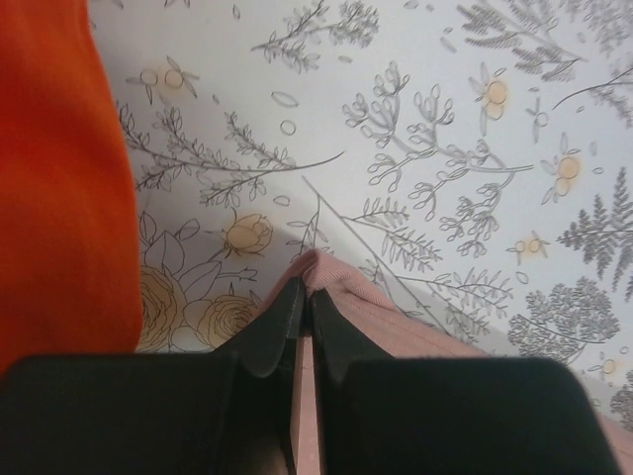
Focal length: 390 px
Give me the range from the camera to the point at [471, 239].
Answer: Around 0.190 m.
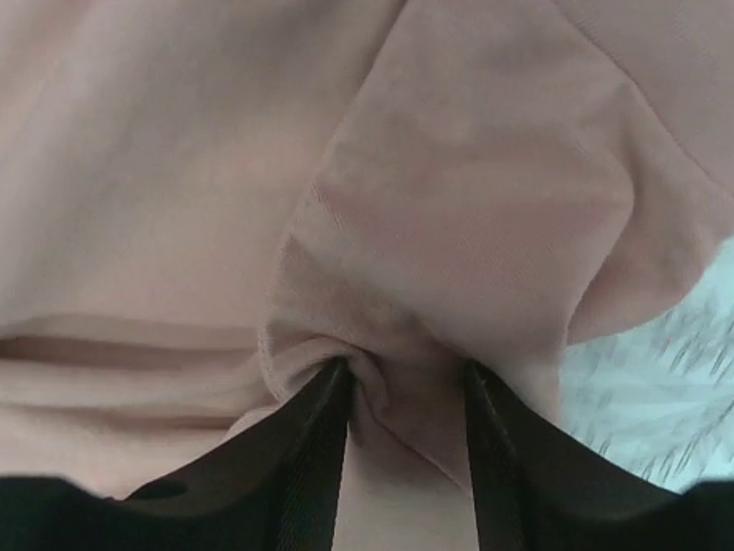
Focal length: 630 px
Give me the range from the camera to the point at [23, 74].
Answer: Around 0.152 m.
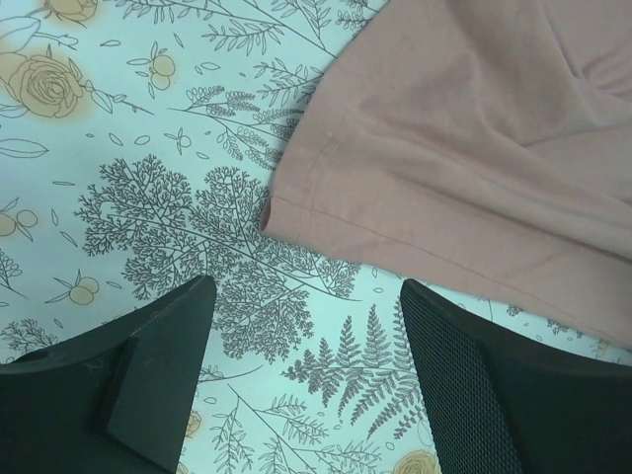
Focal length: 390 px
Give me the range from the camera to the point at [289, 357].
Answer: Around 0.233 m.
